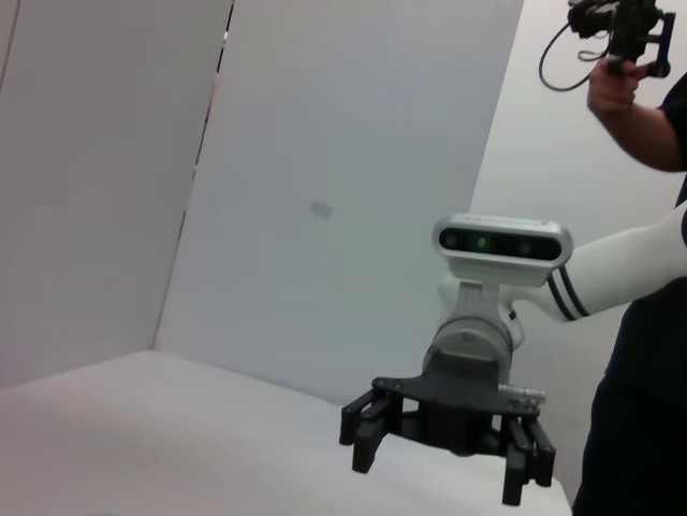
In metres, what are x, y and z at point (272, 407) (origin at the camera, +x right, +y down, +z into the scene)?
(-0.083, 0.190, 0.845)

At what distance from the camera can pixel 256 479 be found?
621 mm

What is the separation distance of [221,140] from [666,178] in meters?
1.172

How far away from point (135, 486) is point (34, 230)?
28.9 centimetres

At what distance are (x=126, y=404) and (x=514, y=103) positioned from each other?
130.8cm

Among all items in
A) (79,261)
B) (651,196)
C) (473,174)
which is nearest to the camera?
(79,261)

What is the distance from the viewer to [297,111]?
95.2 cm

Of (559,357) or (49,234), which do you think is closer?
(49,234)

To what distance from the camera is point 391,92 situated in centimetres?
92.5

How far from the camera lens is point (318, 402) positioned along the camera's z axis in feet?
3.010

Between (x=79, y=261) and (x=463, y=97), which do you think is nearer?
(x=79, y=261)

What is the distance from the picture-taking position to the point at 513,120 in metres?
1.689

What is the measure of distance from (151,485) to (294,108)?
0.577m

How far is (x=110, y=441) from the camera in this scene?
24.67 inches

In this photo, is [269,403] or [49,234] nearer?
[49,234]

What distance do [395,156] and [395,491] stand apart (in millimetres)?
459

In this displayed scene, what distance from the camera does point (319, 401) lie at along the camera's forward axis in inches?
36.43

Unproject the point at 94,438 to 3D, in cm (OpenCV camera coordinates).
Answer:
(-22.9, 16.8, 62.6)

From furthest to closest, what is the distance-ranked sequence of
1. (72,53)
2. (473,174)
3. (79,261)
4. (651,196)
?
(651,196), (473,174), (79,261), (72,53)

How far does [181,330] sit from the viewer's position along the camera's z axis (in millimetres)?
986

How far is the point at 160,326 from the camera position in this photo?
0.992 meters

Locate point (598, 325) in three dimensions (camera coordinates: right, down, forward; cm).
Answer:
(65.5, 16.1, 164.8)

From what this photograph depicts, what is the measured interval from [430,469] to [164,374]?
14.40 inches
